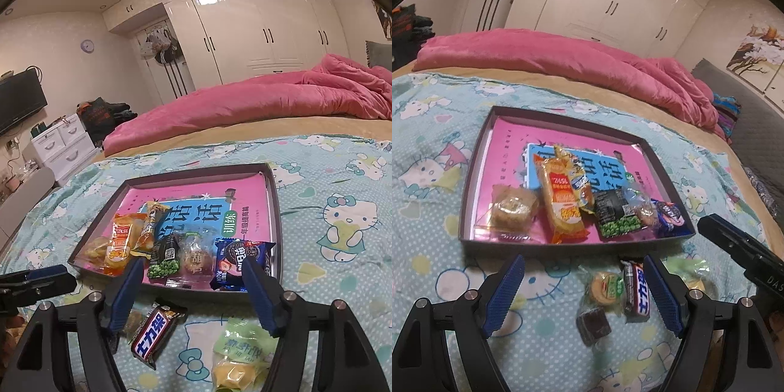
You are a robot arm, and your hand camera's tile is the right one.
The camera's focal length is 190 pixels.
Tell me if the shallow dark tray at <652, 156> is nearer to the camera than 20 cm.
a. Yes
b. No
b.
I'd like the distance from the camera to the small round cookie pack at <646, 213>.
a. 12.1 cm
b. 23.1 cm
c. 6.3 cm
b.
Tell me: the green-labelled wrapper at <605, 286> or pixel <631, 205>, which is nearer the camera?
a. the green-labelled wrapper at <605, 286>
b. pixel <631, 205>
a.
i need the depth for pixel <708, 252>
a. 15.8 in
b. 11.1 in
b.
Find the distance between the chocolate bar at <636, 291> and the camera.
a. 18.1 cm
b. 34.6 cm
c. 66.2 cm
a.
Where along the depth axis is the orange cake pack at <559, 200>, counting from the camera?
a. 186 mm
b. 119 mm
a.
